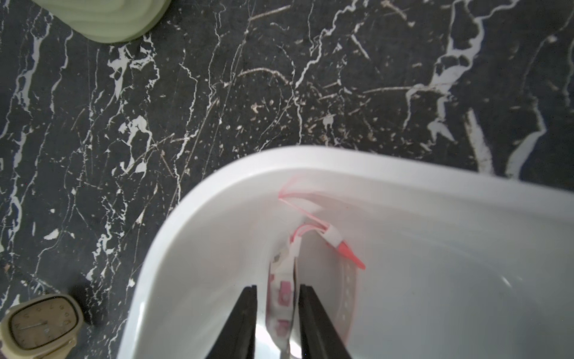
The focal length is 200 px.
1. whats the distance gripper tips -> the white-and-pink watch at x=282, y=295
Roughly 1.7 cm.
